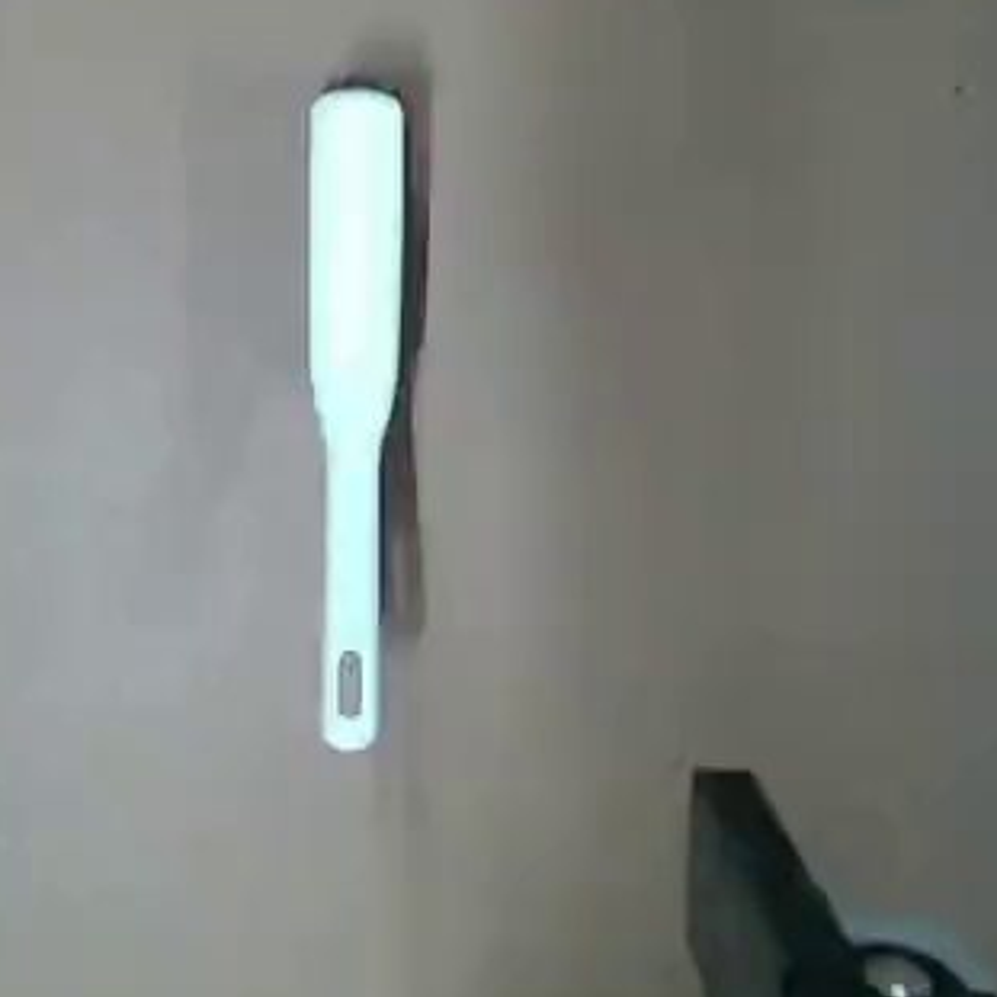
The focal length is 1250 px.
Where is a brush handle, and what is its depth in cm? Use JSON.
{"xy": [351, 674], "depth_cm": 52.9}
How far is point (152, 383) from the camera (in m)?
0.585
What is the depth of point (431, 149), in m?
0.566
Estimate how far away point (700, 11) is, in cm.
55.6
